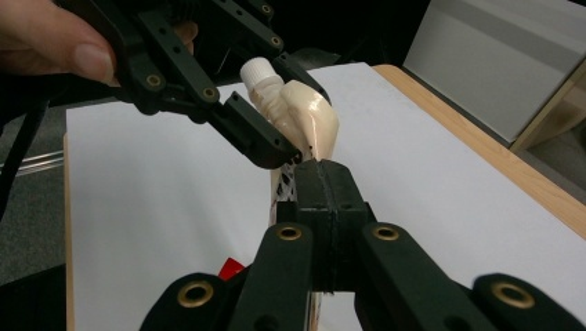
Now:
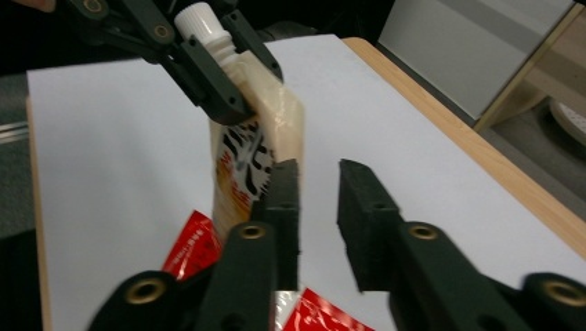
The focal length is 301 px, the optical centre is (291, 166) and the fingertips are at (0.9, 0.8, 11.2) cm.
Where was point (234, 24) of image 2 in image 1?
[284, 62]
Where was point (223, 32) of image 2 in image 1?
[272, 73]
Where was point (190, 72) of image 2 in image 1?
[235, 123]
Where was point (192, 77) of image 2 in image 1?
[238, 128]
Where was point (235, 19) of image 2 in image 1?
[285, 59]
